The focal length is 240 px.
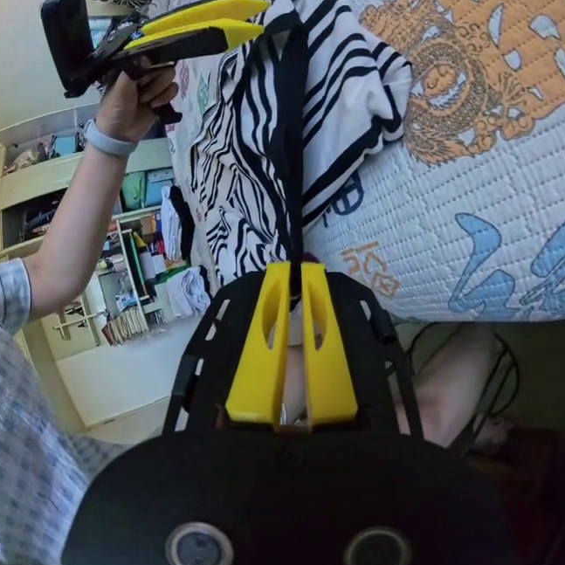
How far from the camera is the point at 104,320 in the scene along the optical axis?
2453 mm

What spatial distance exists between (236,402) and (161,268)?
9.258 ft

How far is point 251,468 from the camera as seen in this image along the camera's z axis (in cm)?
4.4

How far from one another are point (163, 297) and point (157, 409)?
149.4cm

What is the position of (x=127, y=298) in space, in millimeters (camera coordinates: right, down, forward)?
(-1703, 187, 2399)

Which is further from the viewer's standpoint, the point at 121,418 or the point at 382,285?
the point at 121,418

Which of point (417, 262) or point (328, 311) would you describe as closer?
point (328, 311)

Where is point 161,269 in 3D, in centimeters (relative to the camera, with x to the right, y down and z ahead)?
(-134.6, -13.3, 254.2)

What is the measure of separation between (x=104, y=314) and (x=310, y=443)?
10.510 ft

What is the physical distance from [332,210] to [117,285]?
9.613 feet

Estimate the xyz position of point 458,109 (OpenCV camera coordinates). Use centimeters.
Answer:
(10.9, -10.7, 10.5)

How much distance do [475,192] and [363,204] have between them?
9.4cm

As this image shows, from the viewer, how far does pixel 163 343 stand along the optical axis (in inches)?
110.03

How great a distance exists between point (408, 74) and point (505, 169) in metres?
0.095

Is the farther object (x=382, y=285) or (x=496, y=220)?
(x=382, y=285)

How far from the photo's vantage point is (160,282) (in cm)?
247.4

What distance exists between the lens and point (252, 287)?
0.335 feet

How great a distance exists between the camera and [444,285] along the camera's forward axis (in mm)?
163

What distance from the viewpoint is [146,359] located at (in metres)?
2.706

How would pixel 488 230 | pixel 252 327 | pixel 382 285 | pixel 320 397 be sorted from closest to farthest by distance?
pixel 320 397 < pixel 252 327 < pixel 488 230 < pixel 382 285

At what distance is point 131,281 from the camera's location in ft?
7.352

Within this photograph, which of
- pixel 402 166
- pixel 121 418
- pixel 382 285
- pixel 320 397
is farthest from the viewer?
pixel 121 418

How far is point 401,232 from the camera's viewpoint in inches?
6.83
